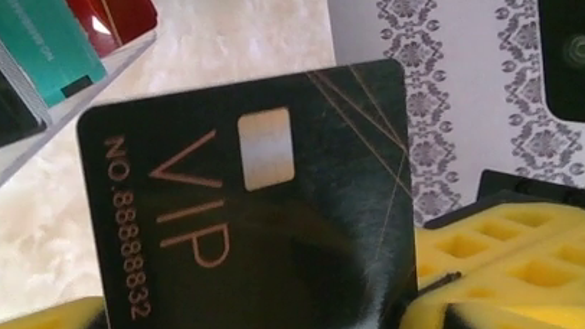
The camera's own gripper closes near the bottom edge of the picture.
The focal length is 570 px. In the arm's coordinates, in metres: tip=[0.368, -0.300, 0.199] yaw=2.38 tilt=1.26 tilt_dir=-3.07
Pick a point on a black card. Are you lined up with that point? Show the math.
Black card: at (258, 246)
Going straight down, the gripper lands at: (282, 327)
Gap right in the picture: about -0.012 m
Gap up in the picture: about 0.012 m
Picture right, in the arm's axes = (cos(yaw), sin(yaw)) = (cos(2.38), sin(2.38)) = (-0.724, 0.690)
Picture up, in the arm's axes = (-sin(yaw), cos(yaw)) = (-0.690, -0.724)
Move = gap right * picture right + gap up * picture up = -0.012 * (-0.724, 0.690) + 0.012 * (-0.690, -0.724) = (0.000, -0.017) m
Target = tip + move = (0.368, -0.300) + (0.000, -0.017) = (0.368, -0.317) m
Distance to move = sqrt(0.000^2 + (-0.017)^2) = 0.017 m
Lined up (within 0.02 m)? 0.017 < 0.02, so yes
